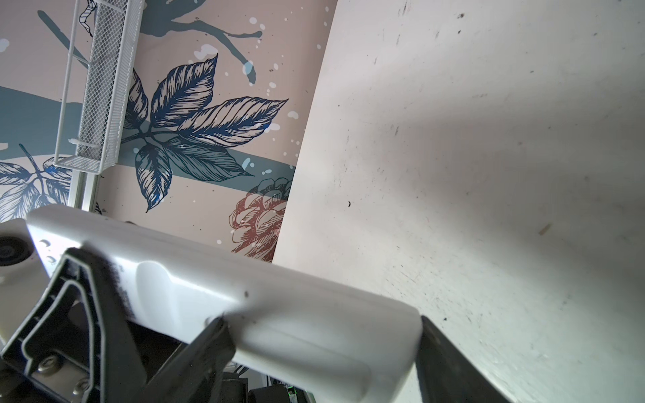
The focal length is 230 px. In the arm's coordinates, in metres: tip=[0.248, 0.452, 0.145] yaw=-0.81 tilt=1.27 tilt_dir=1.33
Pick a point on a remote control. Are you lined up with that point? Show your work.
Remote control: pixel (244, 296)
Going straight down, the gripper lands at: (319, 327)
Error right in the image ≈ -0.002 m
Error up in the image ≈ 0.011 m
Image right, in the arm's axes = (cos(yaw), sin(yaw)) = (cos(-0.81), sin(-0.81)) = (0.689, -0.724)
Image up, in the arm's axes = (-sin(yaw), cos(yaw)) = (0.724, 0.689)
Move = error right · image right + error up · image up = -0.002 · (0.689, -0.724) + 0.011 · (0.724, 0.689) = (0.007, 0.009) m
Target = tip + move = (0.248, 0.452) + (0.007, 0.009) = (0.255, 0.461) m
Length of the move = √(0.007² + 0.009²) = 0.011 m
Lined up (within 0.02 m)? 0.011 < 0.02, so yes
